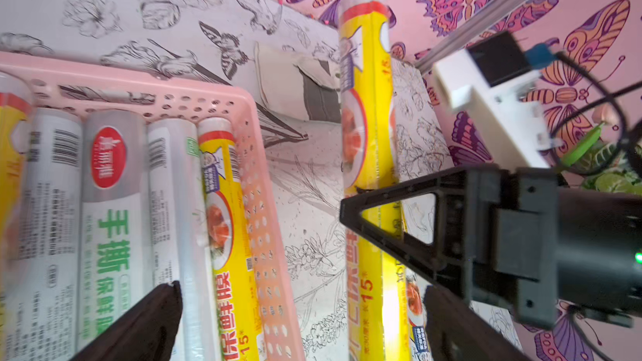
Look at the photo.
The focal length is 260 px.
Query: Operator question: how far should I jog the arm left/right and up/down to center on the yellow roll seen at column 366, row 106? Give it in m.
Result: right 0.046, up 0.031
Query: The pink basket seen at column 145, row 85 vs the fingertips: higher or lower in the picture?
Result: higher
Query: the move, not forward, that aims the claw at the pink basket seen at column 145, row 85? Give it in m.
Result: left 0.137, up 0.035
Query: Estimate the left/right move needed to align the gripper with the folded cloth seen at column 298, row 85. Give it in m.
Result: left 0.009
